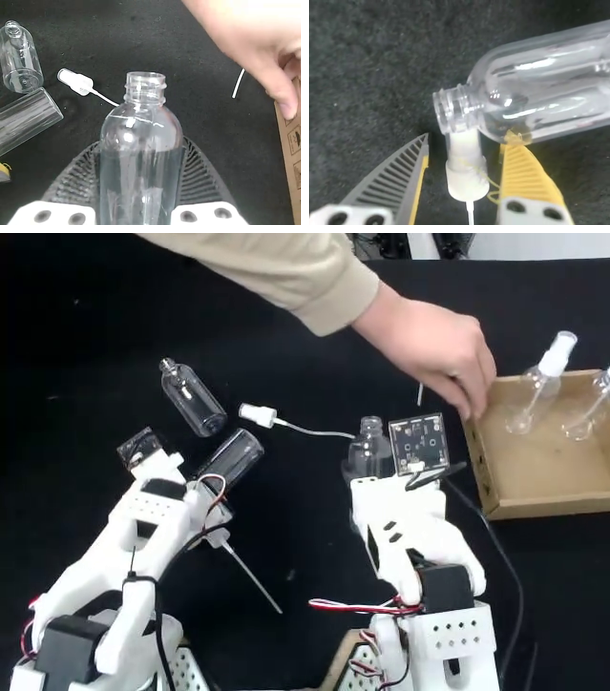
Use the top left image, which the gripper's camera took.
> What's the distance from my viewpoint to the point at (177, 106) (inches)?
~10.0 in
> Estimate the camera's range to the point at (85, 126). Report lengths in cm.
~24.3 cm
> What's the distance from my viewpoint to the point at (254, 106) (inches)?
~10.0 in
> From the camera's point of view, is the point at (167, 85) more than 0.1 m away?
yes
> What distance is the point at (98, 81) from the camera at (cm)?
~26.9 cm
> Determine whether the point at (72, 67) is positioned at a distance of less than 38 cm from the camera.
yes
